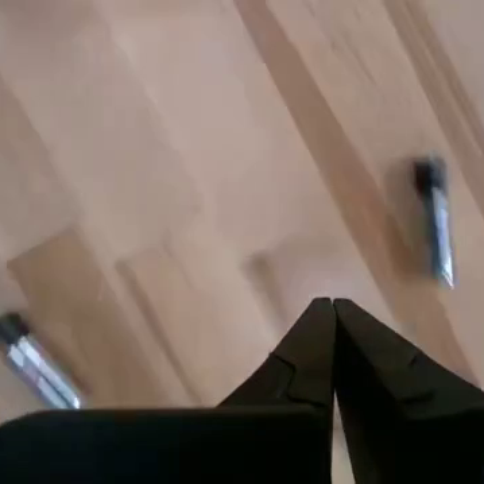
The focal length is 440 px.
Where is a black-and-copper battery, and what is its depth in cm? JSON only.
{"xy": [7, 333], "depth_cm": 18.5}
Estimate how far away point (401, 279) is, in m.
0.166
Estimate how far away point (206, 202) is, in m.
0.169
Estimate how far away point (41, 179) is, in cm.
17.6
